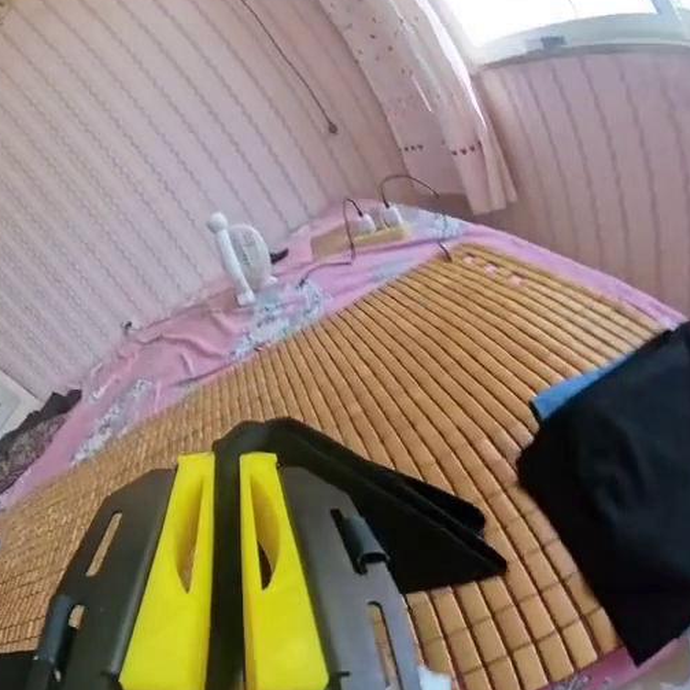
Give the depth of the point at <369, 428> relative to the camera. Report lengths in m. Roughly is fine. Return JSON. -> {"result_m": 0.6}
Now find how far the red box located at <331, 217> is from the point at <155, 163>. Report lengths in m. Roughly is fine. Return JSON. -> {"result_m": null}
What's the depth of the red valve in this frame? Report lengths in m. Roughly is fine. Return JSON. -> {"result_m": null}
